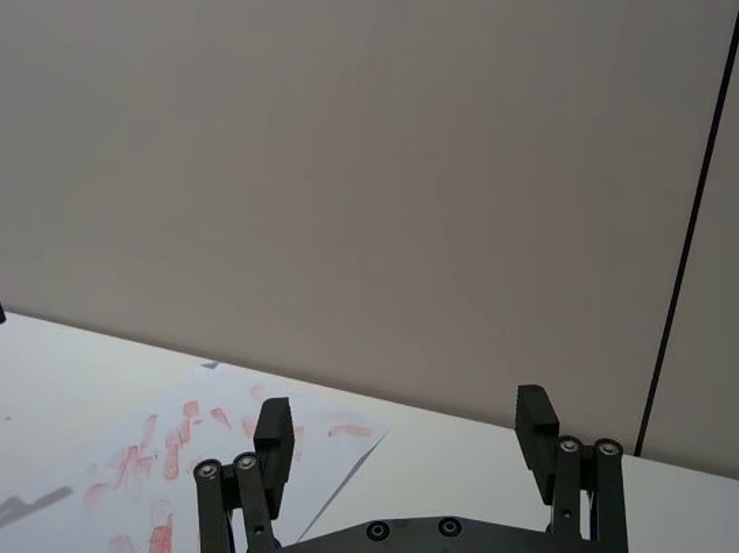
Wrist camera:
quick q: the surface at (528, 277) farther from cam than the surface at (681, 94)? Return a boolean.
True
How far do you reckon the surface at (355, 485) is from the surface at (529, 194)? [centimeters] Number only.
25.5
The surface at (355, 485) and the surface at (147, 286): how much farther off is the second one? [centimeters] Number only.
15.5
depth of the surface at (529, 194)
[centimeters] Number only.
38.0
Tell me if the surface at (439, 335) is nearer to the camera than 20 centimeters. Return a boolean.
False
